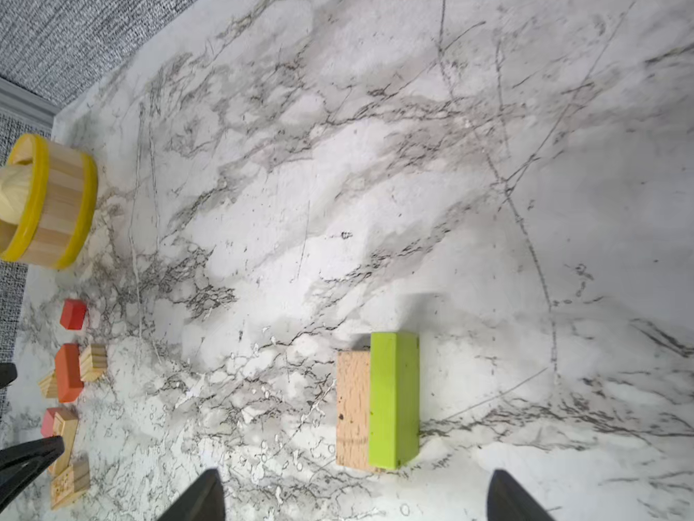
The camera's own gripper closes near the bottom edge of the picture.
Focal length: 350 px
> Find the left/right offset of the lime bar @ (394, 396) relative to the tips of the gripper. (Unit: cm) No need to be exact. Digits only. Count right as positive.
+2
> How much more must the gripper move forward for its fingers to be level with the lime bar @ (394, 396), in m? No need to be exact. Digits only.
0.06
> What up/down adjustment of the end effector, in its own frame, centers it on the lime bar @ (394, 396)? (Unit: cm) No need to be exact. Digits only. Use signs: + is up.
-3
